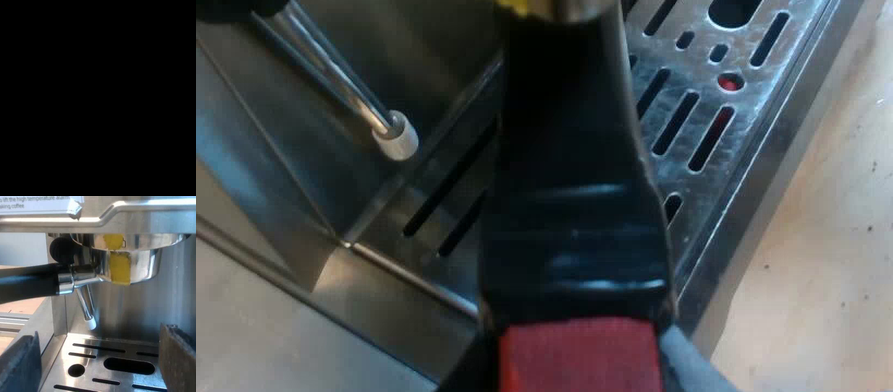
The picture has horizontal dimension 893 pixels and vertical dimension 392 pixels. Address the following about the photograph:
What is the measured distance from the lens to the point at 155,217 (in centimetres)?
13.4

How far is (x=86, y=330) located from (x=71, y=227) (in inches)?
7.73

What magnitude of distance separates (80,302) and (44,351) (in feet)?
0.258

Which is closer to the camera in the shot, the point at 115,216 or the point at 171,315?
the point at 115,216

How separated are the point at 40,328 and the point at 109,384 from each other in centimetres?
14.8

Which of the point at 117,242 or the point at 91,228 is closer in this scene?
the point at 91,228

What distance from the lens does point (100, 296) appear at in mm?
295

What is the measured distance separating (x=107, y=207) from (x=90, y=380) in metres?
0.187

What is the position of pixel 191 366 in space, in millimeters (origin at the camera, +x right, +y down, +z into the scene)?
(32, 25, 86)

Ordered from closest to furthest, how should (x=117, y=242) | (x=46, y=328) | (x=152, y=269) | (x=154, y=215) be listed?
(x=154, y=215) → (x=117, y=242) → (x=152, y=269) → (x=46, y=328)

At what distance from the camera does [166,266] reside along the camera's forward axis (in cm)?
26.3

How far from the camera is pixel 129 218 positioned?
0.134 meters

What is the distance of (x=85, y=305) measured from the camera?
0.972ft

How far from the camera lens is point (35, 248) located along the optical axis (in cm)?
99.1

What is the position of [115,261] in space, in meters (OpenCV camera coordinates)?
(0.014, -0.025, 0.194)

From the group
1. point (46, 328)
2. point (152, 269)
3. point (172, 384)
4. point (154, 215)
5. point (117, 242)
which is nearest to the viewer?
point (172, 384)

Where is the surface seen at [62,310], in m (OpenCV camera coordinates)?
(-0.046, 0.021, 0.320)

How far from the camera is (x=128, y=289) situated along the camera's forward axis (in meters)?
0.283

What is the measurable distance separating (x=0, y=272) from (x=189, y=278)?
18.6 cm

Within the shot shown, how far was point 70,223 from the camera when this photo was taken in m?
0.144

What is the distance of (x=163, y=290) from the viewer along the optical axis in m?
0.276

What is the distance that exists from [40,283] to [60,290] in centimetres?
1.8
